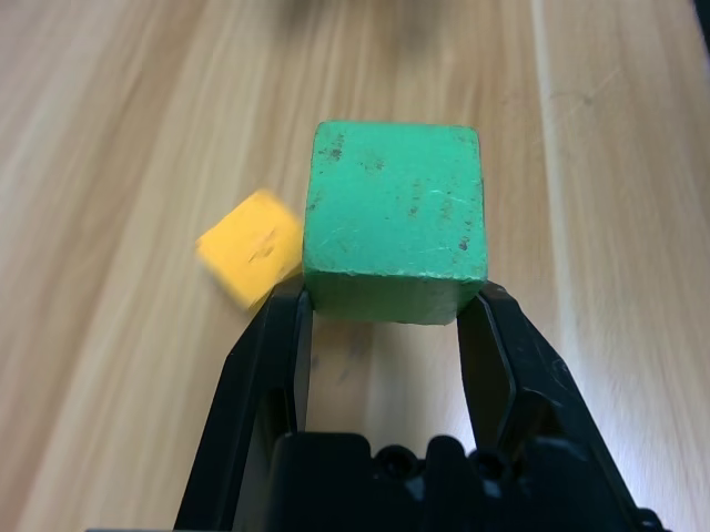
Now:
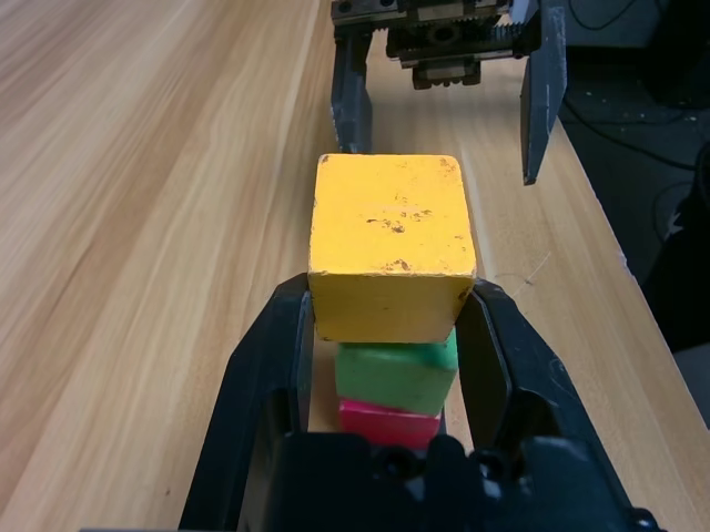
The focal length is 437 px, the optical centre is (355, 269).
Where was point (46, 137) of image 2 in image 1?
out of view
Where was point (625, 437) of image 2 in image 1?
[669, 247]
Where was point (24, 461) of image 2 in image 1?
[111, 262]
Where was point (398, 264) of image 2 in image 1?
moved
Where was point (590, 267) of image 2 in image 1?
[664, 79]
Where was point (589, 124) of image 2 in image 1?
out of view
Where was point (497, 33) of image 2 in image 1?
out of view
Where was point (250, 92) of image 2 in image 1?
out of view
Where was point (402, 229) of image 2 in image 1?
moved
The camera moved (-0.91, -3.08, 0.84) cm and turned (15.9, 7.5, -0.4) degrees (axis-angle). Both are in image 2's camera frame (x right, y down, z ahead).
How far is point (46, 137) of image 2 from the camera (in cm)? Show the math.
Same point in image 1: out of view, so can't triangulate
Depth by eye ~ 35.8 cm
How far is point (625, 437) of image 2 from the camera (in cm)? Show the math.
Same point in image 1: (669, 247)
Lens distortion: small
Corrected for the turn = (669, 247) rotated by (-15.9, -7.5, 0.4) degrees = (595, 369)
Shift in y = 369 - 437 = -68 px
Pixels from centre = 369 - 269 = 100 px
Depth = (focal length * move down - pixels from centre * move ahead) / shift = (437 * (-3.08) - 100 * 0.84) / (-68) = (-1345.96 - 84) / (-68) = -1429.96 / (-68) = 21.0 cm
